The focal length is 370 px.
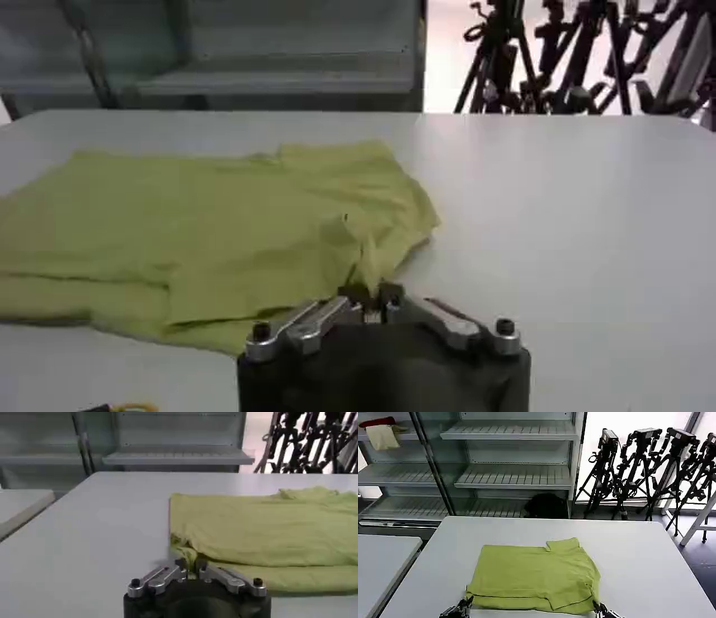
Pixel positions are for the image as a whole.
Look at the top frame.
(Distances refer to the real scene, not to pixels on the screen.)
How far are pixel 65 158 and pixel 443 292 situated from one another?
58.2 cm

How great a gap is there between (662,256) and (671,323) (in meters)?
0.080

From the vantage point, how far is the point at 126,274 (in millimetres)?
314

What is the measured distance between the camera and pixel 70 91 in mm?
1246

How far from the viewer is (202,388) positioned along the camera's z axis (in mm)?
230

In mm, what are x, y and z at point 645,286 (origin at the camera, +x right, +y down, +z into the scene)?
(222, 57, 286)

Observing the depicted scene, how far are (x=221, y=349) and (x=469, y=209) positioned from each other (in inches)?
10.41

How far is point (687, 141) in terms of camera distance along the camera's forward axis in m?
0.506

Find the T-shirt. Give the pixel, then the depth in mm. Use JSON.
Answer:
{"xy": [213, 225], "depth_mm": 374}

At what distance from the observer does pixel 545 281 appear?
0.969ft

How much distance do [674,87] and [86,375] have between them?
1.532 meters

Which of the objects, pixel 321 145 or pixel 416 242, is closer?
pixel 416 242

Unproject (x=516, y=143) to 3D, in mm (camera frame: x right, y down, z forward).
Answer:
(218, -98, 521)

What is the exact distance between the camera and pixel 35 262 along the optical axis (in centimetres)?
33.1

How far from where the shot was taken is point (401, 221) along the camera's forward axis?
0.348 metres

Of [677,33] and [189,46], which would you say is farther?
[189,46]

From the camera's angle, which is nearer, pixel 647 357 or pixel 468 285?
pixel 647 357

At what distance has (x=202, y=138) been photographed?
0.586 meters
